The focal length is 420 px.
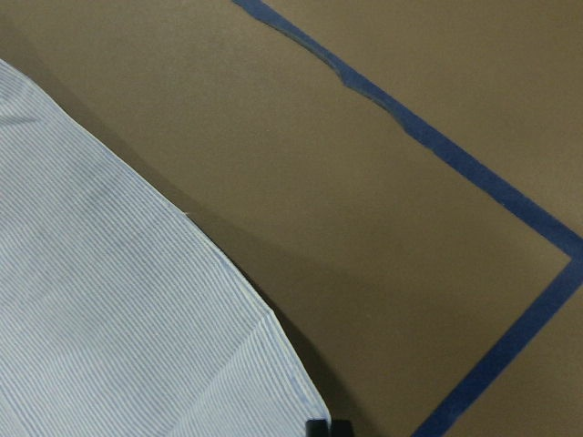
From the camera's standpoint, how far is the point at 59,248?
24.9cm

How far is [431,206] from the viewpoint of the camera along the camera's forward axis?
0.206 meters

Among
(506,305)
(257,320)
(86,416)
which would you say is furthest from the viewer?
(86,416)

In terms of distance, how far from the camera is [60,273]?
247 millimetres

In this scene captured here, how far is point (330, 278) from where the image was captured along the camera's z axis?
214mm

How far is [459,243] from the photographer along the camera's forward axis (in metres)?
0.201

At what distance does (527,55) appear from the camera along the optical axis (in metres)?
0.202

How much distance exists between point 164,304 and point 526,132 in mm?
204

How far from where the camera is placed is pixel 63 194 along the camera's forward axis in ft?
0.825

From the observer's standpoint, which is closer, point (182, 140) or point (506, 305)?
point (506, 305)

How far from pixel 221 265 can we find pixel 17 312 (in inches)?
5.23

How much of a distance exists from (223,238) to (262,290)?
0.035 metres

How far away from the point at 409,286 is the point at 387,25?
0.440 feet

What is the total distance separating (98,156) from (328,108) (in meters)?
0.138

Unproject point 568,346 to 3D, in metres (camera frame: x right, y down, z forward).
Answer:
(0.123, 0.058, 0.187)

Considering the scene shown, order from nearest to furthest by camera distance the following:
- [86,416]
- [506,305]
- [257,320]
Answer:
[506,305] → [257,320] → [86,416]

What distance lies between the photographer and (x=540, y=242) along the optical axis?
193 mm

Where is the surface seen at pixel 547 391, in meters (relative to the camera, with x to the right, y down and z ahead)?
(0.114, 0.078, 0.188)

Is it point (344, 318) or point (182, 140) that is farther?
point (182, 140)

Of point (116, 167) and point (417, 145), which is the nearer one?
point (417, 145)

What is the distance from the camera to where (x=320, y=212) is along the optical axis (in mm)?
218

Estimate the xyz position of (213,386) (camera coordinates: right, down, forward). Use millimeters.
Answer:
(-40, 87, 215)

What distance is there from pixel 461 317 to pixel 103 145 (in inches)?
8.55
